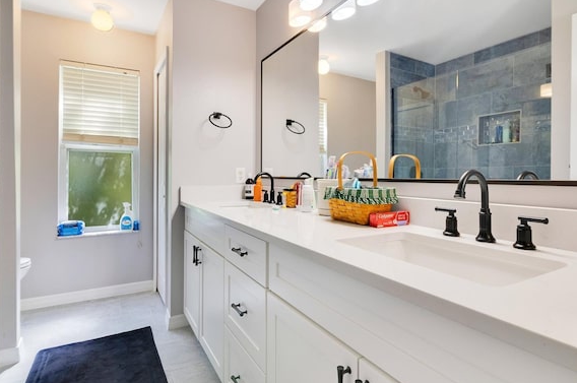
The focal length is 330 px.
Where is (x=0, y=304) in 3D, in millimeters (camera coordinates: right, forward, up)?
(-1625, 1869, -638)

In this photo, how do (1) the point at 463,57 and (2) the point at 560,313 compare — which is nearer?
(2) the point at 560,313

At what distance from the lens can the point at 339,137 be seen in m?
1.77

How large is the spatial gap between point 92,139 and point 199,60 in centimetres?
129

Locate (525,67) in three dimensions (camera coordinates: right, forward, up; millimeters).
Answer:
(691, 935, 360)

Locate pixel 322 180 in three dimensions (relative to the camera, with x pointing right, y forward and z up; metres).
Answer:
(0.17, 1.57, 0.05)

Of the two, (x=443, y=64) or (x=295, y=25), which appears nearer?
(x=443, y=64)

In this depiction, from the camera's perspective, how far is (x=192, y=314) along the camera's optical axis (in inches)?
81.7

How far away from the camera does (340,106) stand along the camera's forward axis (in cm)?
174

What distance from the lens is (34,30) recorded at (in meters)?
2.67

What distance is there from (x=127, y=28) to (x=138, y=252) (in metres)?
2.01

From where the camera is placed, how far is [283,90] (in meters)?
2.28

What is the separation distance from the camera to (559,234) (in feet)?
2.76

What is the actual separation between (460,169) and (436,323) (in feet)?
2.50

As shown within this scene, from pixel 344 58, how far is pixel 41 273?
2.87 meters

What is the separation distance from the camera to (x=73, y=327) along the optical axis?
7.62 feet

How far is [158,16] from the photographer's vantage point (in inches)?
107

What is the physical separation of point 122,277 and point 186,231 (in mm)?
1184

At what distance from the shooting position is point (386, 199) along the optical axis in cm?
126

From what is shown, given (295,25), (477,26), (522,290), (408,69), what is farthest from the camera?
(295,25)

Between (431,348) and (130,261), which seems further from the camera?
(130,261)

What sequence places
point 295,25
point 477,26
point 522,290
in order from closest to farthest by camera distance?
point 522,290 < point 477,26 < point 295,25

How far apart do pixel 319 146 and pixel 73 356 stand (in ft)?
6.26
